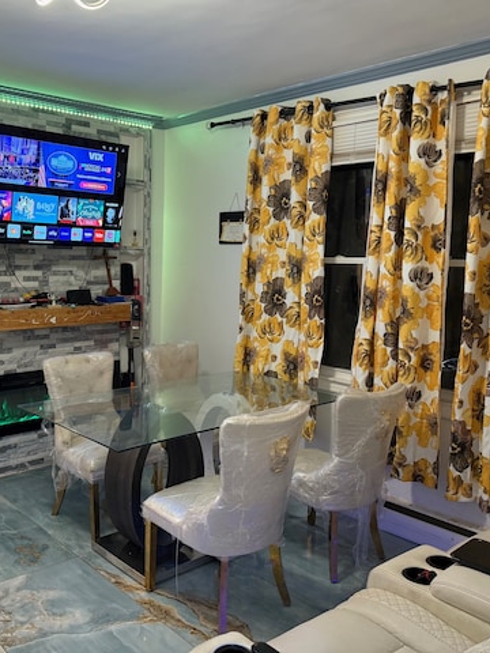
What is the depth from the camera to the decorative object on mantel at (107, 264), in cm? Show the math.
Opposite edges: (106, 248), (111, 296)
Real span parallel to the image plane: about 37.9 cm
Span in pixels = sqrt((111 - 106)^2 + (296 - 248)^2) = 48 px
Focal length: about 610 px
Depth = focal length * real span / span in pixels = 610 * 37.9 / 48 = 481.6 cm
